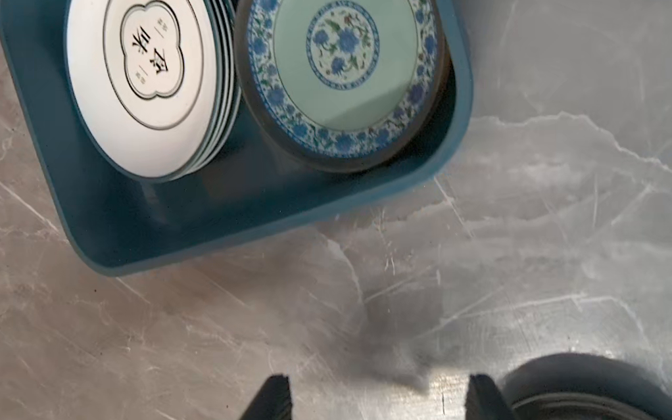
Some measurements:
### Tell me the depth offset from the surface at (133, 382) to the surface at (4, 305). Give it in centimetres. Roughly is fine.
10cm

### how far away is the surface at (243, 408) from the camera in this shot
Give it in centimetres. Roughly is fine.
45cm

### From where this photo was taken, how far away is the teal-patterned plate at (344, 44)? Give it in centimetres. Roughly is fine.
28cm

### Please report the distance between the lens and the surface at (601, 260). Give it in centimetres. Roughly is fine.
26cm

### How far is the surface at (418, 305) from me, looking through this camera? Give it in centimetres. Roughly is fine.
33cm

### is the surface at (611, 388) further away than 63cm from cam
No

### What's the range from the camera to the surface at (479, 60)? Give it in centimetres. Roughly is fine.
26cm

